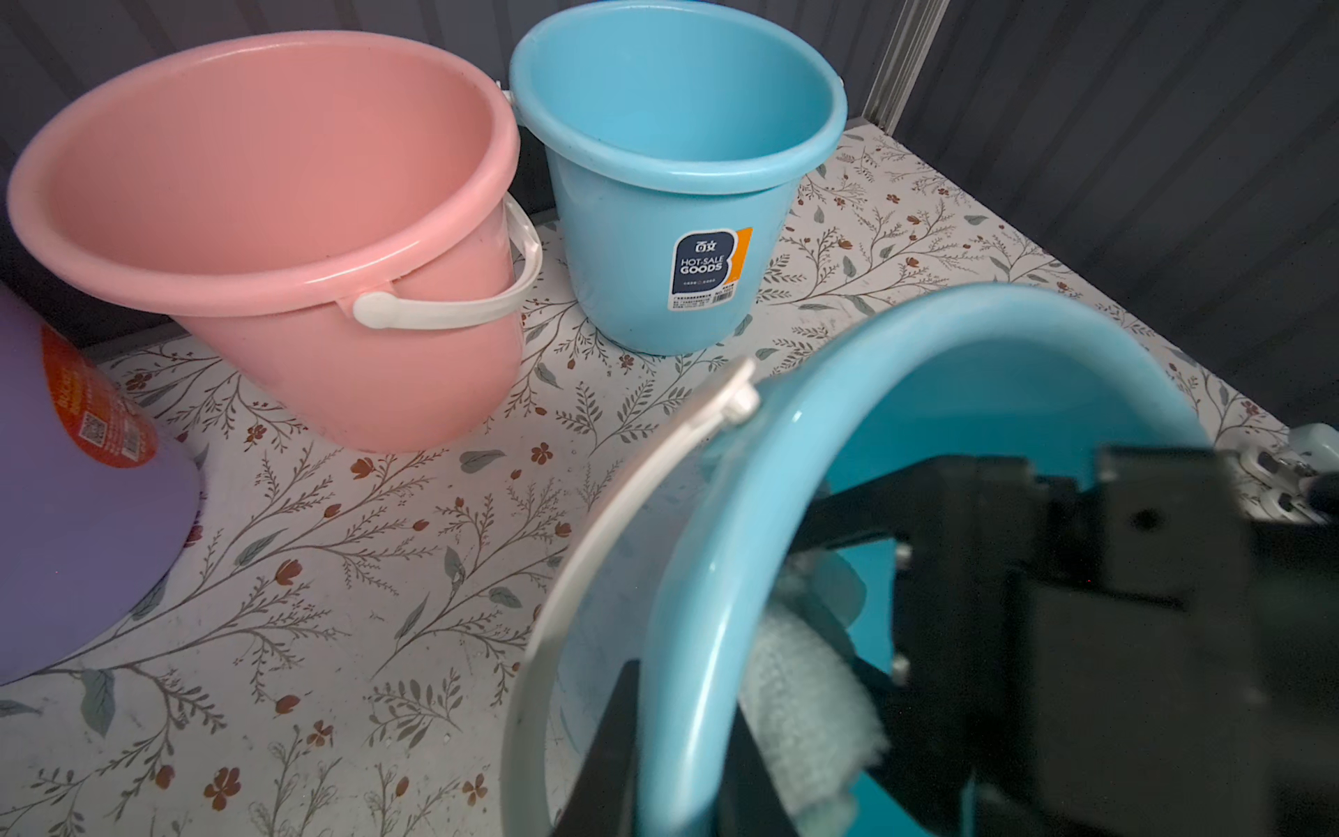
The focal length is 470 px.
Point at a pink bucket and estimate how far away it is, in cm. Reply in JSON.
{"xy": [267, 190], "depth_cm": 30.1}
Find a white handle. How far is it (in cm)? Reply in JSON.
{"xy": [379, 309], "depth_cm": 20.0}
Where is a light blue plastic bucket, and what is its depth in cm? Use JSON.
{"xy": [681, 106], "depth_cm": 38.8}
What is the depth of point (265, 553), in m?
0.305
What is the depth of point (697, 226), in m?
0.286
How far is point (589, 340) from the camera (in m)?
0.418
